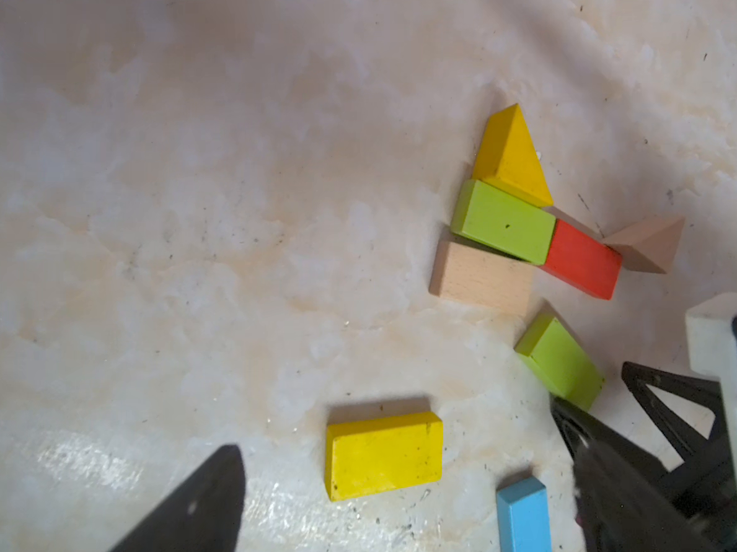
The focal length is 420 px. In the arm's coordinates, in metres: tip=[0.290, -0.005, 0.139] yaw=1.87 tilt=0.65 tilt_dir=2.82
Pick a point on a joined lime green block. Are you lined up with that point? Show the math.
Joined lime green block: pixel (503, 219)
Going straight down, the gripper lands at: (306, 350)
Gap right in the picture: about 0.106 m
Gap up in the picture: about 0.063 m
Picture right, in the arm's axes = (cos(yaw), sin(yaw)) = (cos(1.87), sin(1.87)) = (-0.295, 0.956)
Picture up, in the arm's axes = (-sin(yaw), cos(yaw)) = (-0.956, -0.295)
Move = gap right * picture right + gap up * picture up = 0.106 * (-0.295, 0.956) + 0.063 * (-0.956, -0.295) = (-0.091, 0.083) m
Target = tip + move = (0.290, -0.005) + (-0.091, 0.083) = (0.199, 0.078) m
Distance to move = sqrt((-0.091)^2 + 0.083^2) = 0.123 m
Lined up (within 0.02 m)? 0.123 >= 0.02, so no
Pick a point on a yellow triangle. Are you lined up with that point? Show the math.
Yellow triangle: pixel (512, 157)
Going straight down, the gripper lands at: (306, 350)
Gap right in the picture: about 0.102 m
Gap up in the picture: about 0.094 m
Picture right, in the arm's axes = (cos(yaw), sin(yaw)) = (cos(1.87), sin(1.87)) = (-0.295, 0.956)
Picture up, in the arm's axes = (-sin(yaw), cos(yaw)) = (-0.956, -0.295)
Move = gap right * picture right + gap up * picture up = 0.102 * (-0.295, 0.956) + 0.094 * (-0.956, -0.295) = (-0.120, 0.070) m
Target = tip + move = (0.290, -0.005) + (-0.120, 0.070) = (0.170, 0.065) m
Distance to move = sqrt((-0.120)^2 + 0.070^2) = 0.139 m
Lined up (within 0.02 m)? 0.139 >= 0.02, so no
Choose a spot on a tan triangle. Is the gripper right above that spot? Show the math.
Tan triangle: pixel (646, 245)
Going straight down, the gripper lands at: (306, 350)
Gap right in the picture: about 0.205 m
Gap up in the picture: about 0.051 m
Picture right, in the arm's axes = (cos(yaw), sin(yaw)) = (cos(1.87), sin(1.87)) = (-0.295, 0.956)
Picture up, in the arm's axes = (-sin(yaw), cos(yaw)) = (-0.956, -0.295)
Move = gap right * picture right + gap up * picture up = 0.205 * (-0.295, 0.956) + 0.051 * (-0.956, -0.295) = (-0.109, 0.181) m
Target = tip + move = (0.290, -0.005) + (-0.109, 0.181) = (0.181, 0.176) m
Distance to move = sqrt((-0.109)^2 + 0.181^2) = 0.211 m
Lined up (within 0.02 m)? 0.211 >= 0.02, so no
